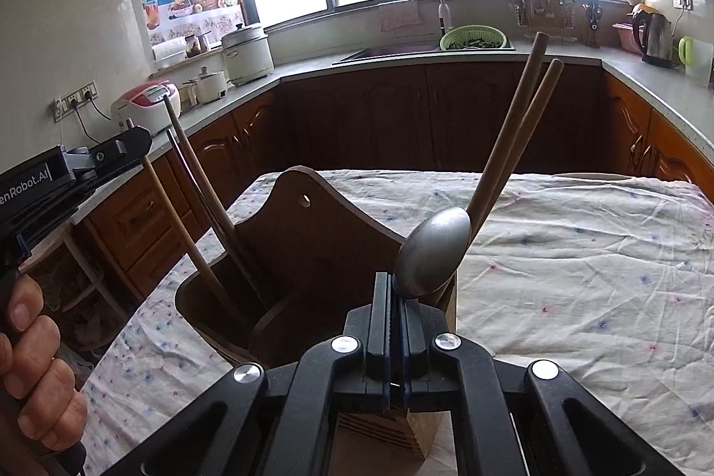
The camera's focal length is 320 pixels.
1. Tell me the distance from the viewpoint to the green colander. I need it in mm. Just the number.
1373
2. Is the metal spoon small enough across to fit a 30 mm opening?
Yes.
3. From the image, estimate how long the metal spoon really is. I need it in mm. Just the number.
36
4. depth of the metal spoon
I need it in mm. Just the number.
97
